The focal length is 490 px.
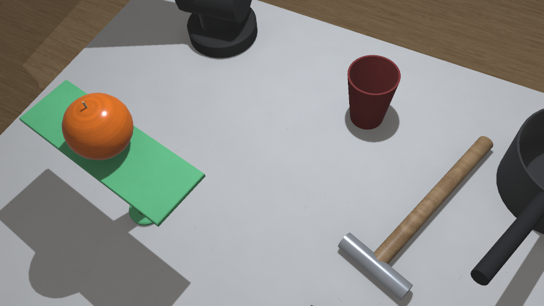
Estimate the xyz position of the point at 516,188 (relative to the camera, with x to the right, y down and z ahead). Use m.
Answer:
(0.344, 0.050, 0.688)

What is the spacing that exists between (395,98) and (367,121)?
91 mm

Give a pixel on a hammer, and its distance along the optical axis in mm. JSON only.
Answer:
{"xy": [411, 224], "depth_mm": 696}

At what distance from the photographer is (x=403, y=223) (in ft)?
2.30

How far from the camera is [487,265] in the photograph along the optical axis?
561mm

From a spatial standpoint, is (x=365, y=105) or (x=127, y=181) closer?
(x=127, y=181)

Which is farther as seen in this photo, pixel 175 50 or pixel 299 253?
pixel 175 50

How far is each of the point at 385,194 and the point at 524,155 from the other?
23.1 cm

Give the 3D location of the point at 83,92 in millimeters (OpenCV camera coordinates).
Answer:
(-251, -80, 651)

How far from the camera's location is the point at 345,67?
2.925 feet

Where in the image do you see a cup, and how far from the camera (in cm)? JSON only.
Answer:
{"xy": [371, 81], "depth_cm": 80.2}

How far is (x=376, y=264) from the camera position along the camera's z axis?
66.7 centimetres

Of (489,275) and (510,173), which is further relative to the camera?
(510,173)

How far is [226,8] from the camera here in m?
0.82

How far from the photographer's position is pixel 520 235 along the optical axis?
0.59 metres

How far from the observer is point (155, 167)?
1.912 feet

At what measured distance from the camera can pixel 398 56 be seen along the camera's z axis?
89.8 cm

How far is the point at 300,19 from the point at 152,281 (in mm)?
568

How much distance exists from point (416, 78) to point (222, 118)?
0.35 metres
